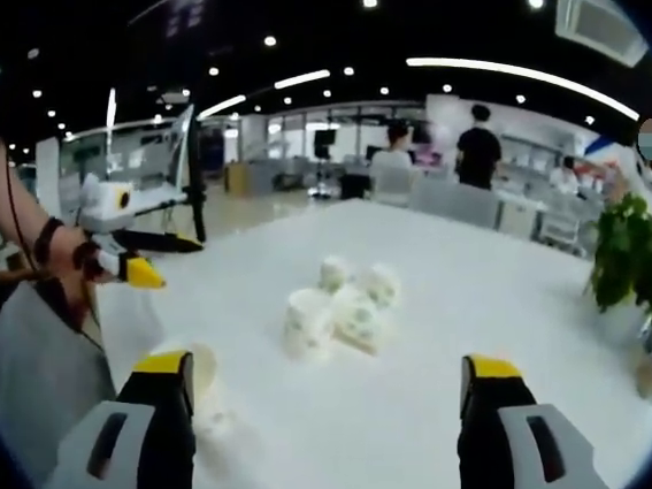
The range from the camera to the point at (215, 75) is 141.6 inches.
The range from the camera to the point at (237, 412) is 8.0 inches.
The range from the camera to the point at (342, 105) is 207.6 inches.
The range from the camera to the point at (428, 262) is 22.2 inches.
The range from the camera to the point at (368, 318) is 11.5 inches.
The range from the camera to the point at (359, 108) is 204.4 inches.
